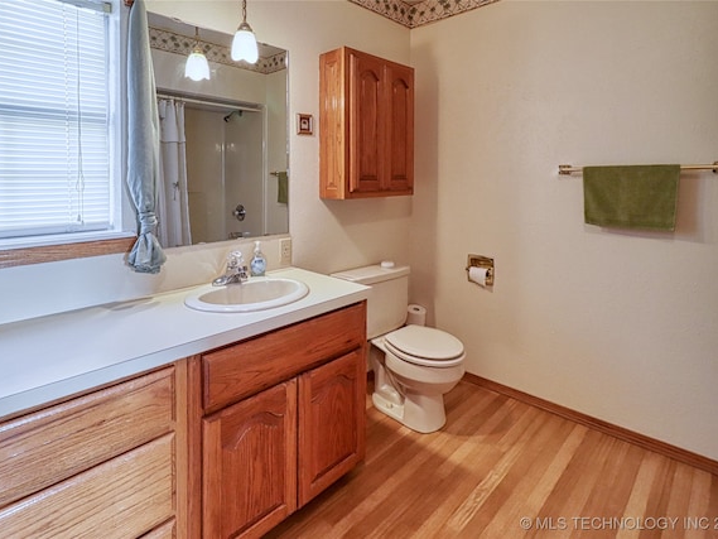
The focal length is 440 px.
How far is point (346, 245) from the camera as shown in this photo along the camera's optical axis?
8.28 feet

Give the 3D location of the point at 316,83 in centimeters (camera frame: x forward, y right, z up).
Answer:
(222, -22, 93)

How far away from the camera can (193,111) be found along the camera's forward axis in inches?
69.5

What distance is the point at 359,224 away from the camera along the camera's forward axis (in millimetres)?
2593

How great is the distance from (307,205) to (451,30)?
1387 millimetres

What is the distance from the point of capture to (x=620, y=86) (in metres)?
2.07

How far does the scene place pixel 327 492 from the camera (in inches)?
70.9

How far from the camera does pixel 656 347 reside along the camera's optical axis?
2.09 m

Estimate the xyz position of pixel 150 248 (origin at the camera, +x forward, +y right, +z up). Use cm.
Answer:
(155, -74, 8)

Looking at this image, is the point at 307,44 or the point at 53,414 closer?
the point at 53,414

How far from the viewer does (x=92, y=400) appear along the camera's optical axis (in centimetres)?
100

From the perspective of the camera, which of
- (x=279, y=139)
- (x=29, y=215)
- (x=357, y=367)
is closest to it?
(x=29, y=215)

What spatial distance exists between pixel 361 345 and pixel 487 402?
119cm

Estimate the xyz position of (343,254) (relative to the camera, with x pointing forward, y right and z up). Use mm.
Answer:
(2512, -89, 86)

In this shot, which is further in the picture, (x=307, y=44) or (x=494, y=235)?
(x=494, y=235)

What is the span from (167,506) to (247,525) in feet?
1.09

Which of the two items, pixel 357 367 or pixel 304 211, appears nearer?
pixel 357 367

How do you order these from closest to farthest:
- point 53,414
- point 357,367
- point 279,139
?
point 53,414, point 357,367, point 279,139

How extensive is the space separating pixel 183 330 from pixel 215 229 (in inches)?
27.9

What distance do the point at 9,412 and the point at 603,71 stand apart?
2535 mm

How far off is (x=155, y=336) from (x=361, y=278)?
1279 millimetres

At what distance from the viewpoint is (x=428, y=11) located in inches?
107

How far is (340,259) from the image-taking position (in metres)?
2.49
